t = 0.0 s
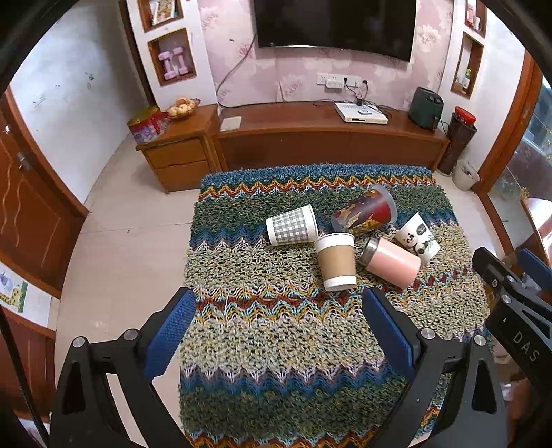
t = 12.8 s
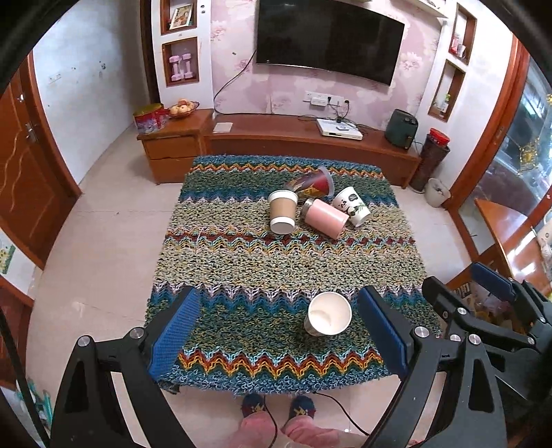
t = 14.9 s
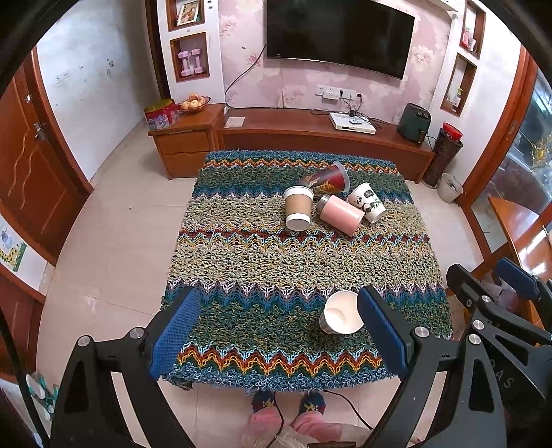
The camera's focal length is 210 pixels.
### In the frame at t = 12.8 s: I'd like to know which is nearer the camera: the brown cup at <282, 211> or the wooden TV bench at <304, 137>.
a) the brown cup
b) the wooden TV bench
a

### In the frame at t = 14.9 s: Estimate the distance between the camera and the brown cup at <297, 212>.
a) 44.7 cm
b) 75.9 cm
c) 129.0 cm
a

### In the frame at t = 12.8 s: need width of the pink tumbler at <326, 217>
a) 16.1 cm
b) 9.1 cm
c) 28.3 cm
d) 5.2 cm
b

